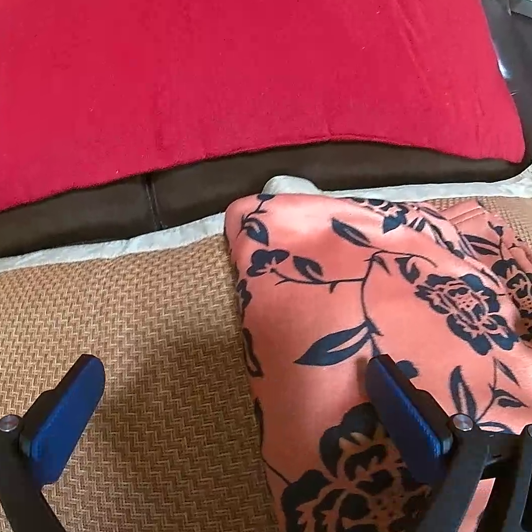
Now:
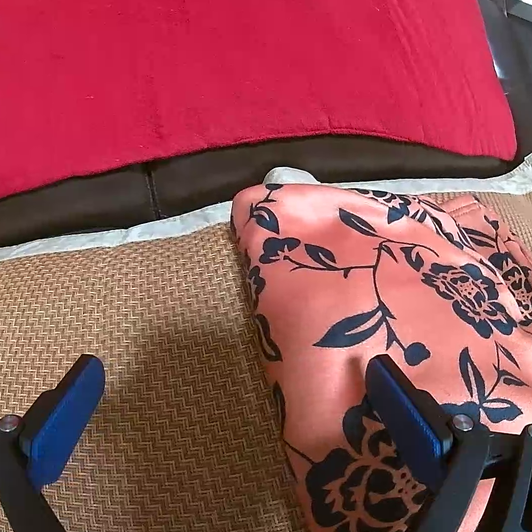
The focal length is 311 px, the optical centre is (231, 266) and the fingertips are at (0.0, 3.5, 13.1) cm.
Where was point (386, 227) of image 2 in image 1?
[381, 237]
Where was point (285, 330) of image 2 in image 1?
[267, 346]
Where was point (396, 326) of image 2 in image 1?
[382, 344]
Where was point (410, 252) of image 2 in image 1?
[405, 263]
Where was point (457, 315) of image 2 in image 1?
[451, 331]
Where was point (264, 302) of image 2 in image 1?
[250, 317]
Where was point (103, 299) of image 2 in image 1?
[100, 310]
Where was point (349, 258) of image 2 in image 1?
[338, 271]
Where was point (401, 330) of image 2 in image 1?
[388, 348]
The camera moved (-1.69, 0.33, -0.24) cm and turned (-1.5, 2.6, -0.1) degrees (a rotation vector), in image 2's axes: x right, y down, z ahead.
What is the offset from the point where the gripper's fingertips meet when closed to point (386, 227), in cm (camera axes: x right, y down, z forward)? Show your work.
In image 1: (381, 237)
Lens distortion: too large to triangulate
Depth ≈ 20.7 cm
Right of the camera ≈ 11.4 cm
Down from the camera ≈ -2.9 cm
Offset = (right, down, depth) − fingertips = (11.4, -2.9, 20.7) − (0.0, 3.5, 13.1) = (11.4, -6.4, 7.6) cm
Is that point where the fingertips would close? no
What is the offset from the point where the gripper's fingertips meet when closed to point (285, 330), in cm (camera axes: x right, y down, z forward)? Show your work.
In image 1: (267, 346)
Lens distortion: small
Corrected for the turn = (267, 346) rotated by (1.5, -2.6, 0.1) degrees = (252, 337)
Parallax in x = 252 − 285 = -33 px
Pixels from centre = 252 − 231 = 21 px
Depth = (focal length × move right − pixels from centre × move ahead) / parallax = (311 × (-1.69) − 21 × (-0.24)) / (-33) = (-525.59 − (-5.04)) / (-33) = -520.55 / (-33) = 15.8 cm
Right of the camera ≈ 2.8 cm
Down from the camera ≈ 3.4 cm
Offset = (right, down, depth) − fingertips = (2.8, 3.4, 15.8) − (0.0, 3.5, 13.1) = (2.8, -0.1, 2.7) cm
Is that point where the fingertips would close? no
